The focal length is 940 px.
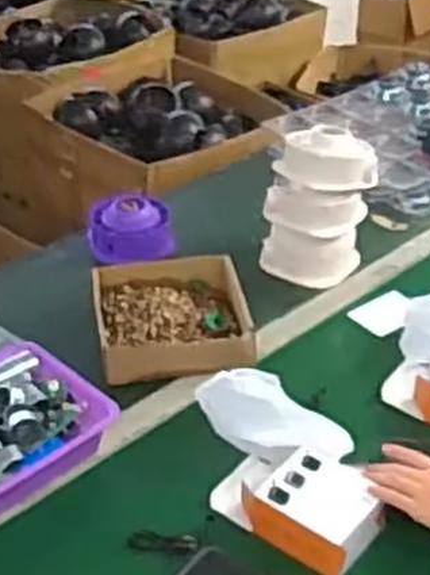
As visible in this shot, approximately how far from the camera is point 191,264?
4.764 feet

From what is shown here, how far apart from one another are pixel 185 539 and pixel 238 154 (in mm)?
1110

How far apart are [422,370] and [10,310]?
611mm

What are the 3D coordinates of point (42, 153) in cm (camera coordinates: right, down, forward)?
(-41.1, -31.7, 223.8)

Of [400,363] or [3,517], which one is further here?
[400,363]

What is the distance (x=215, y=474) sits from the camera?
44.93 inches

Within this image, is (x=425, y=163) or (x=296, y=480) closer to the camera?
(x=296, y=480)

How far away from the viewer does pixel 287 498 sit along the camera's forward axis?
1.045m

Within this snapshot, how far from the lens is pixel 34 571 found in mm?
1011

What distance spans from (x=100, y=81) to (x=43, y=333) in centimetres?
124.7

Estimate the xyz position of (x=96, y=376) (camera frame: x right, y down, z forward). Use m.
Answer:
(-0.169, 0.127, 1.331)

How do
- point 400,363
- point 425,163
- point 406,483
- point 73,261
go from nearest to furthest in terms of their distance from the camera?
point 406,483 → point 400,363 → point 73,261 → point 425,163

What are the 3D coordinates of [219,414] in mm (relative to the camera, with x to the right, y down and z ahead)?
(5, 158, 1170)

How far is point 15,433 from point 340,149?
2.101ft

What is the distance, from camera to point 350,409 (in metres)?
1.222

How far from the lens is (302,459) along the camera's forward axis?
42.93 inches

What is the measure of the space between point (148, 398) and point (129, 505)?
19.0 centimetres

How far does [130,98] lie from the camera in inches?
92.33

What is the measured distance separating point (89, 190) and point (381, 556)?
1.314 meters

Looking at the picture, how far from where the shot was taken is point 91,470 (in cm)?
115.9

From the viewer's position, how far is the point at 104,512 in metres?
1.088

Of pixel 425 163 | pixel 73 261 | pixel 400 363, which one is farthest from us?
pixel 425 163

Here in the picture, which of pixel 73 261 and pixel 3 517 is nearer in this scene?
pixel 3 517
